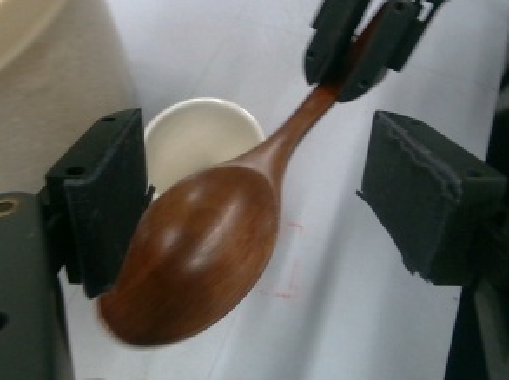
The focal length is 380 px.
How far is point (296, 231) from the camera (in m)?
0.23
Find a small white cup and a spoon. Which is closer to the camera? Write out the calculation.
Small white cup: at (204, 131), depth ≈ 20.9 cm
Spoon: at (202, 245), depth ≈ 10.2 cm
Comparison: 10.2 < 20.9
Closer: spoon
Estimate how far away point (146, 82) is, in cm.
28.8
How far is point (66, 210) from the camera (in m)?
0.08
